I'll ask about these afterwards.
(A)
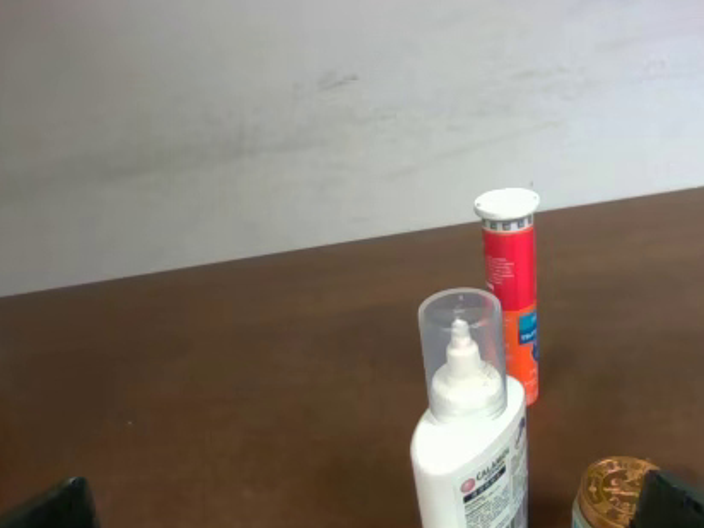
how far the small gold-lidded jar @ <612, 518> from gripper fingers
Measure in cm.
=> About 17.2 cm.
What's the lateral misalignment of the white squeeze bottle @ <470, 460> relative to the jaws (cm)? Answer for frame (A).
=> Right 3.7 cm.
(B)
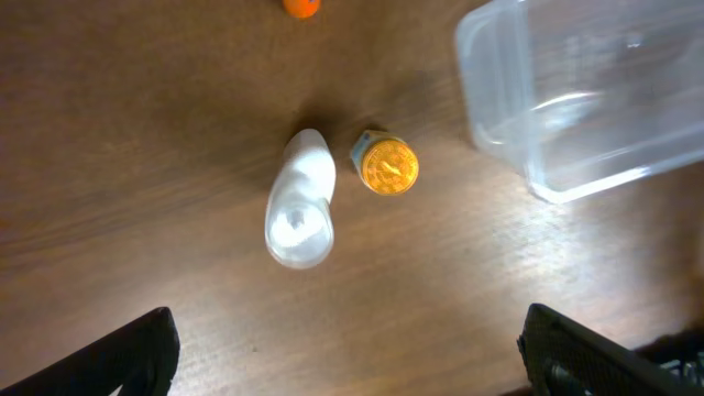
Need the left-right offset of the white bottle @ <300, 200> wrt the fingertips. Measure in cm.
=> Left 2.4 cm.
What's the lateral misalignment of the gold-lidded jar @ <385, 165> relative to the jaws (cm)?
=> Right 2.2 cm.
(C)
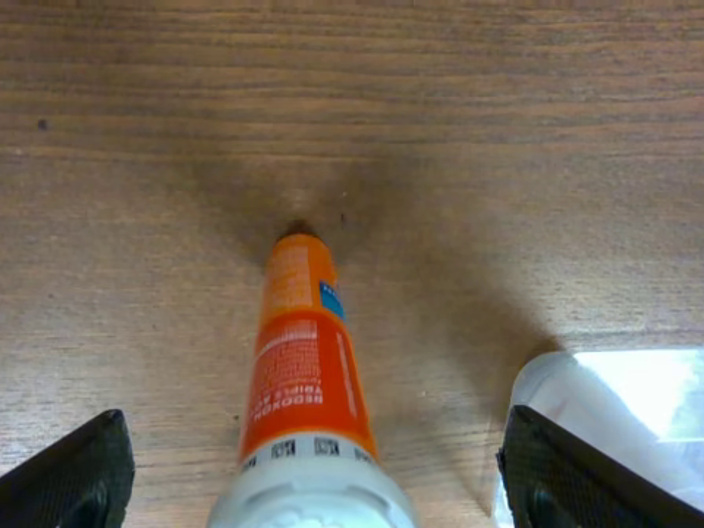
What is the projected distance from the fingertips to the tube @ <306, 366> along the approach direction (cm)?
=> About 1.0 cm.
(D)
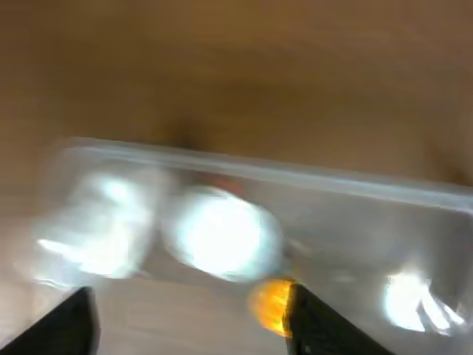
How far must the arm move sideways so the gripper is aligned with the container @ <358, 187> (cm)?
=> Right 13.0 cm.
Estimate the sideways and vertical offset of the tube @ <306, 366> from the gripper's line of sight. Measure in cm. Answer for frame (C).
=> Left 0.2 cm, then up 0.9 cm.
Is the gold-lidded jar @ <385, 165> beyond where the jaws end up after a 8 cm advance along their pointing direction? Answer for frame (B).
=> Yes.
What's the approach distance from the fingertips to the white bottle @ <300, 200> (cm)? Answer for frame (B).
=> About 7.7 cm.
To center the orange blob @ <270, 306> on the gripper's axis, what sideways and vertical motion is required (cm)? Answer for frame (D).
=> Right 6.5 cm, then down 14.6 cm.
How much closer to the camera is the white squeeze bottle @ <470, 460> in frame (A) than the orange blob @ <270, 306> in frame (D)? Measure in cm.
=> 8.0 cm.
